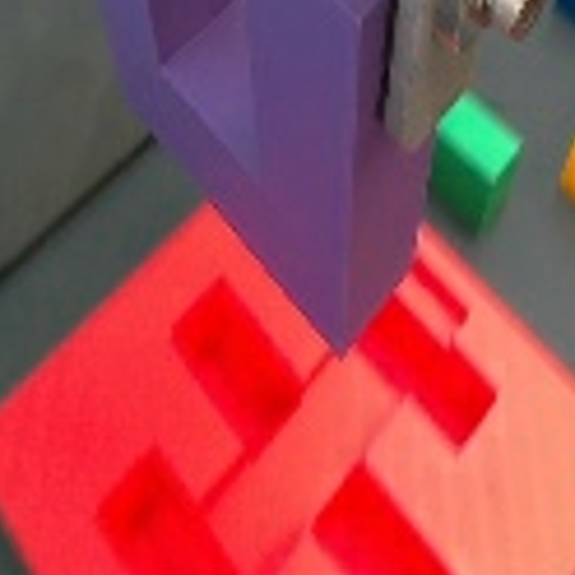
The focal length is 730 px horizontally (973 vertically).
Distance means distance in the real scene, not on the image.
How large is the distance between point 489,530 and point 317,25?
0.838 feet

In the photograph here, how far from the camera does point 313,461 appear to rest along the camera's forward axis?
0.361m

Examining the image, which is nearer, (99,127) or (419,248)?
(419,248)

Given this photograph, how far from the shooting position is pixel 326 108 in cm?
14.1

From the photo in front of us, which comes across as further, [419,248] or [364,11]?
[419,248]

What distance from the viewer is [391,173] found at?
0.163m

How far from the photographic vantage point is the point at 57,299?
17.65 inches

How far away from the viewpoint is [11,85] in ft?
1.436

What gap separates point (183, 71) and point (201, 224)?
0.664 feet

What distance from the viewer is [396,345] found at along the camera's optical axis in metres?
0.417

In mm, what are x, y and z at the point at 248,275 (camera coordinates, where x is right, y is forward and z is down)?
(-21, 390, -5)

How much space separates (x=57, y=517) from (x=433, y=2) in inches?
11.19

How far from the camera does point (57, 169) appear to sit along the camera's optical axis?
459 millimetres

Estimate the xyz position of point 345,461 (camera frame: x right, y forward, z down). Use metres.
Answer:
(0.028, 0.360, 0.062)

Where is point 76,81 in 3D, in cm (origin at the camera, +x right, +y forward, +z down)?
(-13.4, 45.8, -9.9)

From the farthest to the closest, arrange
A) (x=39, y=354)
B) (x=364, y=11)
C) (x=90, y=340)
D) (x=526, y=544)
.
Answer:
(x=39, y=354)
(x=90, y=340)
(x=526, y=544)
(x=364, y=11)

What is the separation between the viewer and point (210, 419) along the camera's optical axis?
14.15 inches

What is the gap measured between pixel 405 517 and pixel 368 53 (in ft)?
0.812

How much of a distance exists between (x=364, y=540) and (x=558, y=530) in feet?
0.316

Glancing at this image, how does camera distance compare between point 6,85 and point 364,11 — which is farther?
point 6,85

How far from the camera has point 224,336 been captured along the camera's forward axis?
414 millimetres

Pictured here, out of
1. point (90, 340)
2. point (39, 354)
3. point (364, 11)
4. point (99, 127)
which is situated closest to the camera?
point (364, 11)

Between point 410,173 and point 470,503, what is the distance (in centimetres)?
20.4
